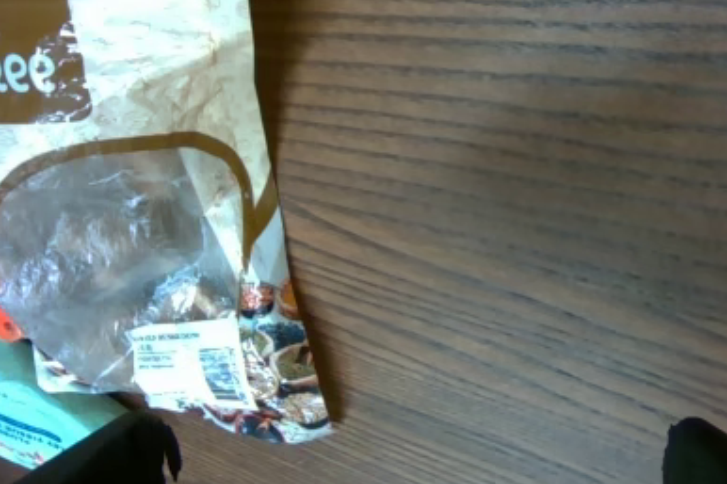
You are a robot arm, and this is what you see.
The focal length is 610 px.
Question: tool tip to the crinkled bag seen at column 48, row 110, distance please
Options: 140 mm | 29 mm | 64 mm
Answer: 140 mm

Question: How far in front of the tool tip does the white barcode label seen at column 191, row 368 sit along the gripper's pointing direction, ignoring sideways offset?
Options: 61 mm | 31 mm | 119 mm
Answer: 119 mm

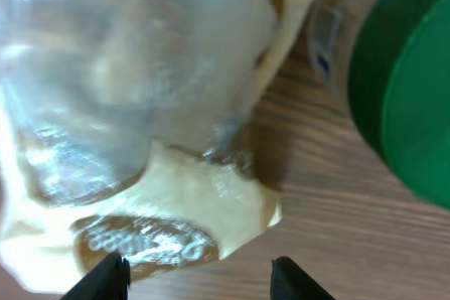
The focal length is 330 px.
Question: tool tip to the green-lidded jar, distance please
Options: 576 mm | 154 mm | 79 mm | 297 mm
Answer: 79 mm

